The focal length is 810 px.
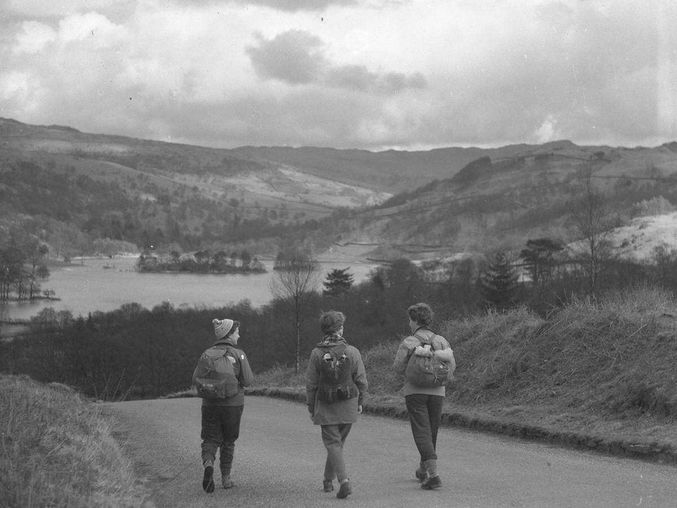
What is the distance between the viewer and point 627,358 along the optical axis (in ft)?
42.4

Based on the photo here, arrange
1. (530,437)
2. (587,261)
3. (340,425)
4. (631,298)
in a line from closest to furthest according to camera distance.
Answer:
(340,425)
(530,437)
(631,298)
(587,261)

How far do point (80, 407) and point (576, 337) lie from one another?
856cm

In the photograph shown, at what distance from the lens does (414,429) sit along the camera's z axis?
321 inches

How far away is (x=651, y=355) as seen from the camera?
12.6 m

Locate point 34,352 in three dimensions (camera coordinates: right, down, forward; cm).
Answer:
(-2936, 952, 7838)

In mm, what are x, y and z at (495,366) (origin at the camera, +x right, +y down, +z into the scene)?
(2918, 2080, 15062)

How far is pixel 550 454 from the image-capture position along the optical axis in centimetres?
999

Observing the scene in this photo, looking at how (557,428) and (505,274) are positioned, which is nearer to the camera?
(557,428)

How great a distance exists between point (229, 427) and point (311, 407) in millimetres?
1020

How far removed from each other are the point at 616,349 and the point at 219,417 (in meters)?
7.51

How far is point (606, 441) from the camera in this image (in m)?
9.98

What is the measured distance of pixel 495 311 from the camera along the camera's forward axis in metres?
18.4

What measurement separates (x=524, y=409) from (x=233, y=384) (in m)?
6.04

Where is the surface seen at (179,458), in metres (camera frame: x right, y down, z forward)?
(-2.03, 2.62, 10.38)

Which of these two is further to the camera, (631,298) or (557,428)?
(631,298)

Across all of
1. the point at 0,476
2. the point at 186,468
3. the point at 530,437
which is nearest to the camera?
the point at 0,476

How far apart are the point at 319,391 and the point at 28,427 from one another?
139 inches

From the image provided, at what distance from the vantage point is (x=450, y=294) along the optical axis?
7600cm

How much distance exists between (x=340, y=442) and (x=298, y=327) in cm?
4026

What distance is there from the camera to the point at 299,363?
40.1m

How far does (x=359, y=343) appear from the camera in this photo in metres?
67.8

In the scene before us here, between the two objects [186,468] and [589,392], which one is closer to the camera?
[186,468]
